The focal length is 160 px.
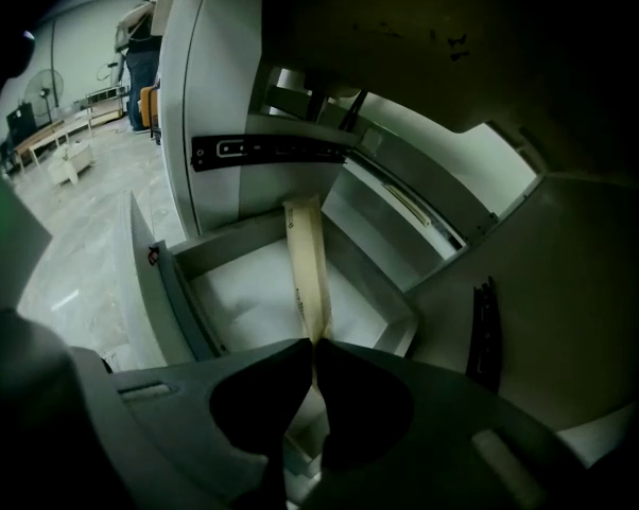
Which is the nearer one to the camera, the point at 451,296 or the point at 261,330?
the point at 261,330

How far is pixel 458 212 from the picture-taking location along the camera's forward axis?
0.291 meters

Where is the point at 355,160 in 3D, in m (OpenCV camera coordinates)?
(0.130, -0.341, 0.531)

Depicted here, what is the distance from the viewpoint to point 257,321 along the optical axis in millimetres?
177

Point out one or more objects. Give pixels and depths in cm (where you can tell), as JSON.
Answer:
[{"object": "pale strip", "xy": [306, 259], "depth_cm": 12.9}, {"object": "open drawer", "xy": [171, 292]}]

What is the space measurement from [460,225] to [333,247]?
11.93 inches

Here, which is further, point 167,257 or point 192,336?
point 167,257

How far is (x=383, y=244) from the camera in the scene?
1.492ft

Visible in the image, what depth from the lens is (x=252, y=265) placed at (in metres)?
0.217

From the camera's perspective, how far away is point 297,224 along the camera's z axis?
143 millimetres

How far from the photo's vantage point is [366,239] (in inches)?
17.62

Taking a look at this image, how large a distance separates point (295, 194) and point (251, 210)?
2.78 inches

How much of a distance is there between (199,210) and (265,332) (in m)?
0.158

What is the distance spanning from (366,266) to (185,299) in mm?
216

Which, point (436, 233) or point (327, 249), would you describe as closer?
point (327, 249)

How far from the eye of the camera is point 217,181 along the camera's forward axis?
135 millimetres

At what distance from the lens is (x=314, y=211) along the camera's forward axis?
0.154 m

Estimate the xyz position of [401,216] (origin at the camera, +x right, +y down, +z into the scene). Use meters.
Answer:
(0.226, -0.106, 0.413)
